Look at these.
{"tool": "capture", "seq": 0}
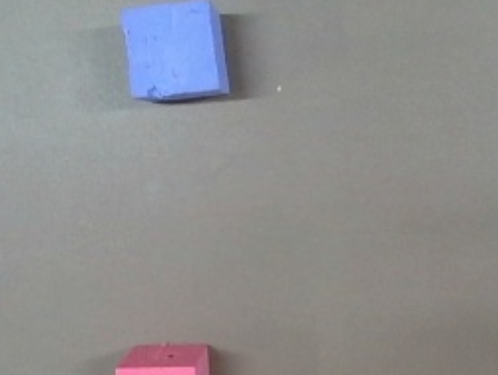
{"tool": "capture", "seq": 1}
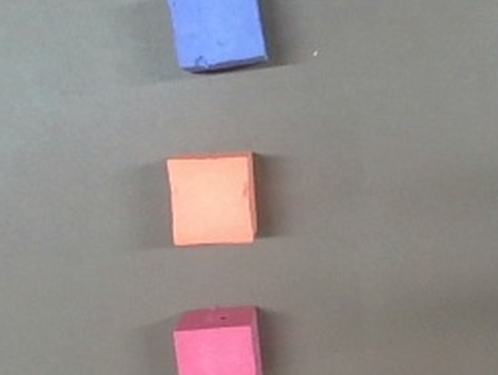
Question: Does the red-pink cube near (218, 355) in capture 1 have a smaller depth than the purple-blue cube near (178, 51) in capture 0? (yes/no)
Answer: No.

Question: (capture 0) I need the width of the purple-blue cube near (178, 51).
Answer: 2.7 inches.

